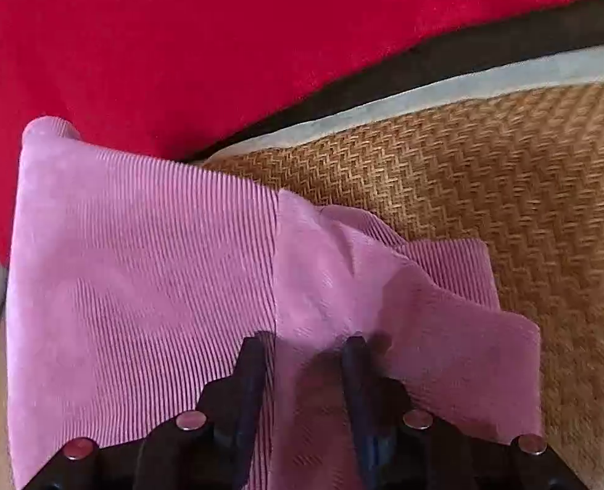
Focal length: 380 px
pixel (198, 426) observed depth - 3.1 inches.
Euclidean distance pixel (171, 480) to pixel (189, 418) - 0.8 inches.
distance camera to pixel (189, 418) - 3.2 inches.
straight-line distance pixel (62, 283) to pixel (198, 426) - 3.8 inches.
closer: pixel (171, 480) or pixel (67, 338) - Pixel (171, 480).
viewer distance to pixel (392, 281) - 4.8 inches.
